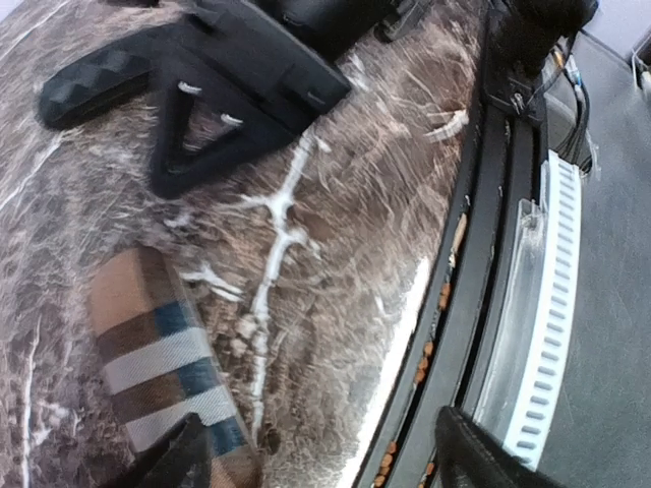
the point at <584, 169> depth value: 26.7 centimeters.
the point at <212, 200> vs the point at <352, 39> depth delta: 11.4 centimeters.
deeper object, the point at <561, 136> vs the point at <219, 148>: The point at <561, 136>.
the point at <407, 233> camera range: 23.4 centimeters.
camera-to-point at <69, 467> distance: 16.1 centimeters.
